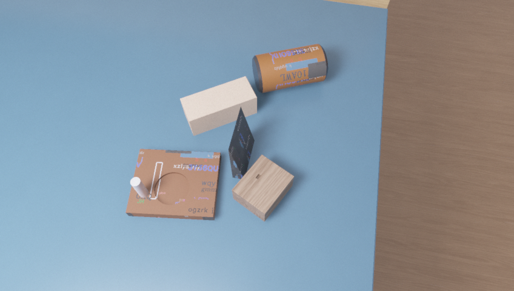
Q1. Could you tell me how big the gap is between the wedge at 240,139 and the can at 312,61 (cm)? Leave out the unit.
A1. 8.3

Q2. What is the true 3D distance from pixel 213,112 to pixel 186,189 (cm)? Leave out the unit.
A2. 12.9

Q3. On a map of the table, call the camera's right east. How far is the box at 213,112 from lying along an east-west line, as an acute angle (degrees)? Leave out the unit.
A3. 23

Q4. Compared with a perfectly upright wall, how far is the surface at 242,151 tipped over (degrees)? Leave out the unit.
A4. 12

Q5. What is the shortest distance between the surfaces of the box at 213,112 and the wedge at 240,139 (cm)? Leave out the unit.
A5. 3.7

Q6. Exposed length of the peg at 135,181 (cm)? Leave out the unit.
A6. 4.6

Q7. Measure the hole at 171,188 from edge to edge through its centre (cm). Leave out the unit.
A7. 5.4

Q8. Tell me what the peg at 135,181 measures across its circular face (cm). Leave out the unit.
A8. 1.4

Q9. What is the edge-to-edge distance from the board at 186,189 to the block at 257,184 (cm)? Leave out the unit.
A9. 2.6

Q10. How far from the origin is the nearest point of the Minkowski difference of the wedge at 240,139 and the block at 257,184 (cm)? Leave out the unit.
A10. 0.6

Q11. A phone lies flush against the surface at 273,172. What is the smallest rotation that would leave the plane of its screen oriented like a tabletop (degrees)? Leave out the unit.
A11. 0

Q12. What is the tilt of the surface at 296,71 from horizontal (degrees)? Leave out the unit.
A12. 50

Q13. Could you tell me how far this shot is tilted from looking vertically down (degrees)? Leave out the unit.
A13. 28

